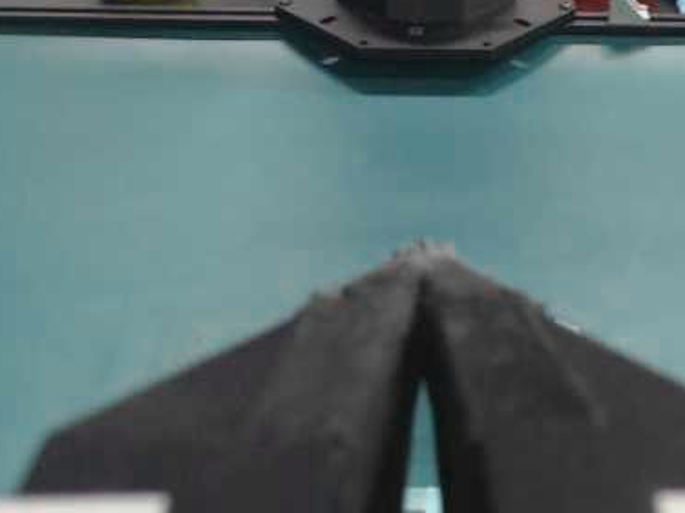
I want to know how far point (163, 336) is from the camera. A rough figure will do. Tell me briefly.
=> 0.57 m.
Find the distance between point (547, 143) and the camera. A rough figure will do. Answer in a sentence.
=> I'd say 0.73 m.
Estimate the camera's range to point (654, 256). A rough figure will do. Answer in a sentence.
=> It's 0.62 m away.
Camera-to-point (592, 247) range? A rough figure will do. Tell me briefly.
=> Around 0.63 m.
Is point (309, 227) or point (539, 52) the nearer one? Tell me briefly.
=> point (309, 227)
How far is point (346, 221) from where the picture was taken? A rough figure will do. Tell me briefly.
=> Looks like 0.66 m.
